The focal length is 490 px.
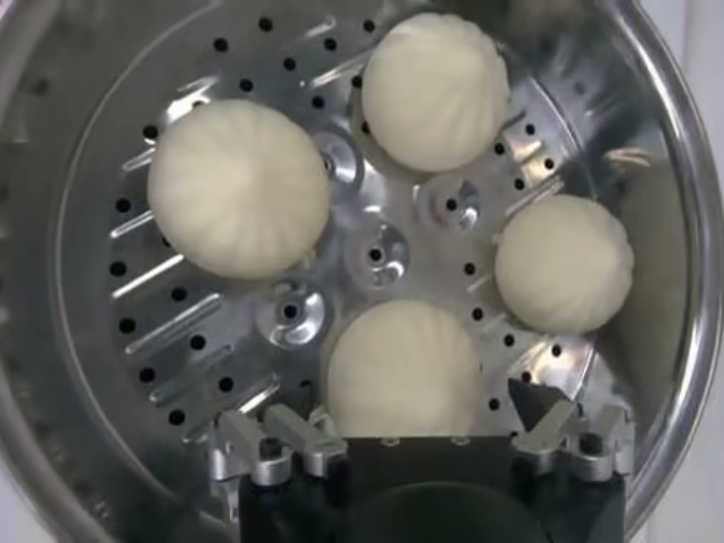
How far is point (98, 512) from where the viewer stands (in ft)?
0.524

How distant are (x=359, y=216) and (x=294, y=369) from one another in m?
0.083

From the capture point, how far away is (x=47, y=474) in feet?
0.483

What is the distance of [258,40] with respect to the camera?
0.246 metres

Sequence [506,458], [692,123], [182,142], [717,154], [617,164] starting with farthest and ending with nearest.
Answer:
1. [717,154]
2. [617,164]
3. [692,123]
4. [182,142]
5. [506,458]

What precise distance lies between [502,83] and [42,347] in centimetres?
22.7

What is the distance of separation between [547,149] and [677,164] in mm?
68

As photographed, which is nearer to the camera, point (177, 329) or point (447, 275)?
point (177, 329)

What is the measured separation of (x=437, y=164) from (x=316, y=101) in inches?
2.80

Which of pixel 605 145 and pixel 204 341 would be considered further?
pixel 605 145

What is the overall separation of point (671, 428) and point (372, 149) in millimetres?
192

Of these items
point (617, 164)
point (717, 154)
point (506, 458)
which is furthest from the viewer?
point (717, 154)

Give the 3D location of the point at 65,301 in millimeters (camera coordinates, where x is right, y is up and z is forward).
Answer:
(-120, -12, 203)

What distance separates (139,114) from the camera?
22.5 cm

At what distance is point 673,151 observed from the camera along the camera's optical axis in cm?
23.3

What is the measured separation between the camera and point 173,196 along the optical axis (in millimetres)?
187

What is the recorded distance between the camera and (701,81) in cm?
48.4

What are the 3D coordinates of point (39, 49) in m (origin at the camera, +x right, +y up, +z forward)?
(-0.106, 0.073, 0.166)

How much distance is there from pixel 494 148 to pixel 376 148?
70 mm

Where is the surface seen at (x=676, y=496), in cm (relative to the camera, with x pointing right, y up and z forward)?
(28.9, -20.7, 42.2)

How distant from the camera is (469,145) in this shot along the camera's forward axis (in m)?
0.234

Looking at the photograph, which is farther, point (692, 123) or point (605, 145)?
point (605, 145)

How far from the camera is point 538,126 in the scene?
0.274 meters
